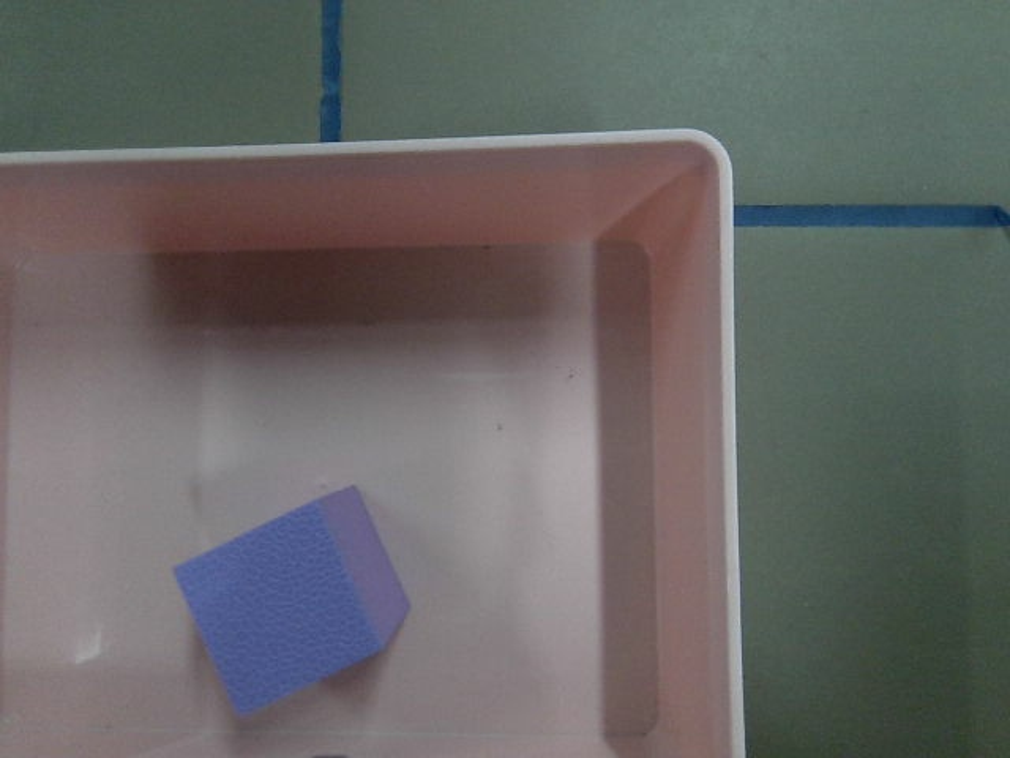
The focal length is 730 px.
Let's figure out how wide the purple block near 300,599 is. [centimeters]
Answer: roughly 7.9 centimeters
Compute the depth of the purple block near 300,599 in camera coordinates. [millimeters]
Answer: That's 277 millimeters.
